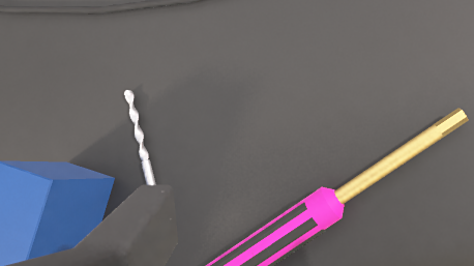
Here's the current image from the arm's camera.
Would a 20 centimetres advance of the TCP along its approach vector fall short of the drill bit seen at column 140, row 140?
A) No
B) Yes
A)
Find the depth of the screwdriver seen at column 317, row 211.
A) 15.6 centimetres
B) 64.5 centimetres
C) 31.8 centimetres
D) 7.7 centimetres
A)
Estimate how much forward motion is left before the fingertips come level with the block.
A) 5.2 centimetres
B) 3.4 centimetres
A)
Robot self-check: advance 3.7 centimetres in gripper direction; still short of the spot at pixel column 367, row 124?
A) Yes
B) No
A)
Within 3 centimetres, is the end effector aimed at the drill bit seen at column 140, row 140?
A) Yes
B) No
B)
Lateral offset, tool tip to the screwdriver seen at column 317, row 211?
Left: 0.2 centimetres
